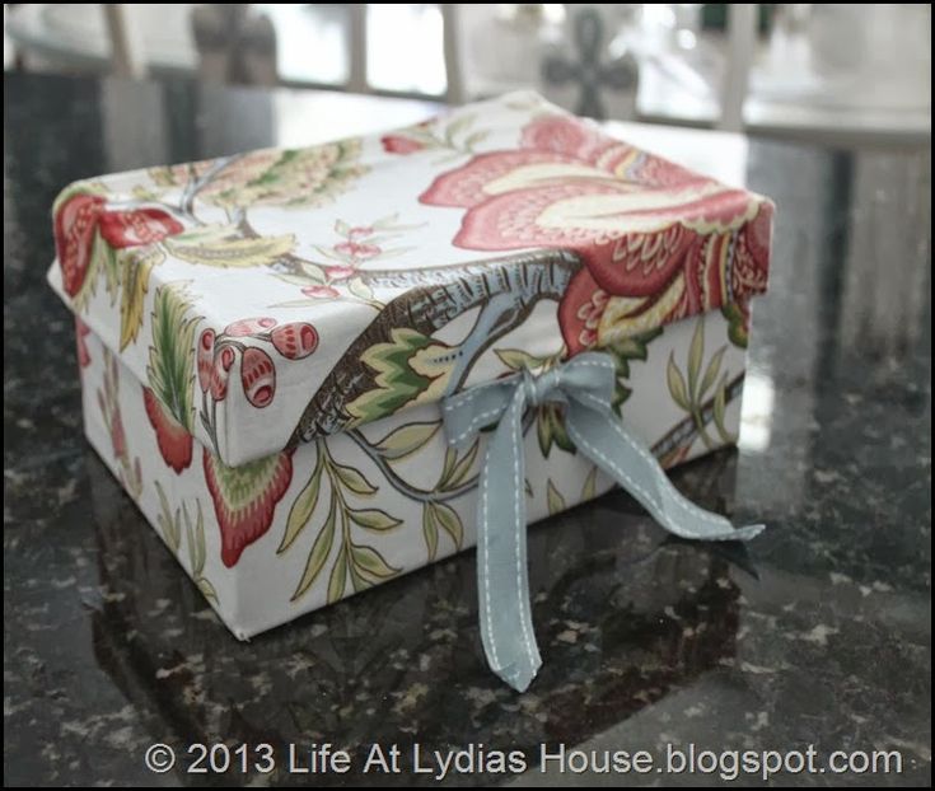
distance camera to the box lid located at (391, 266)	76.1 cm
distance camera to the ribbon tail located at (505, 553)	77.7 cm
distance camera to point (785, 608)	78.1 cm
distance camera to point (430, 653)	75.7 cm
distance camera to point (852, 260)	103.6 cm
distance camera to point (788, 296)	100.1 cm
